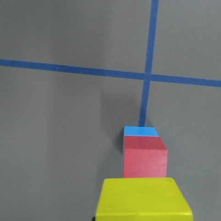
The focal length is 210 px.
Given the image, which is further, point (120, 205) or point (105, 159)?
point (105, 159)

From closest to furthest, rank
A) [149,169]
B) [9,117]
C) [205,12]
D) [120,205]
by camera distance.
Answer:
[120,205] → [149,169] → [205,12] → [9,117]

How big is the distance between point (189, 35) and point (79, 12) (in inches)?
6.36

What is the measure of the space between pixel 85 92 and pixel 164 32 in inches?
5.75

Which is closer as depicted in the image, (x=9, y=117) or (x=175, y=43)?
(x=175, y=43)

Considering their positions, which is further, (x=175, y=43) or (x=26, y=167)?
(x=26, y=167)

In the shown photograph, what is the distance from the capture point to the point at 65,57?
1.062 feet

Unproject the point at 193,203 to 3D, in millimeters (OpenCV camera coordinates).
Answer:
(139, 156, 350)

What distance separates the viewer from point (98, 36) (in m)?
0.315

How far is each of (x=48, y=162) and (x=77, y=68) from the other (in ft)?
0.521

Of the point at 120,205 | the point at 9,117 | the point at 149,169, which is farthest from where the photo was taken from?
the point at 9,117

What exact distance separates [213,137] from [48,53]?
0.931ft

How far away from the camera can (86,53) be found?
320mm

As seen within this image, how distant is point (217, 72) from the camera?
0.310 metres

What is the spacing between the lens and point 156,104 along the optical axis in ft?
1.069

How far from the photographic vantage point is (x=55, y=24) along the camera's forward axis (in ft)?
1.038

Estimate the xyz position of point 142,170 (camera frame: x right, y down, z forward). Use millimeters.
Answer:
(36, 67, 239)

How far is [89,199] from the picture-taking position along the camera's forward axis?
363mm

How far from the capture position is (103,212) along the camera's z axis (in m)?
0.120

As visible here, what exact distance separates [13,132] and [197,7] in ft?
1.105

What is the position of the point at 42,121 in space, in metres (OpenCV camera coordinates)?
(-0.106, 0.017, 0.344)

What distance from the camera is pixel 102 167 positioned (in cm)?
35.1

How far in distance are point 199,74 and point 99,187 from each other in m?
0.242
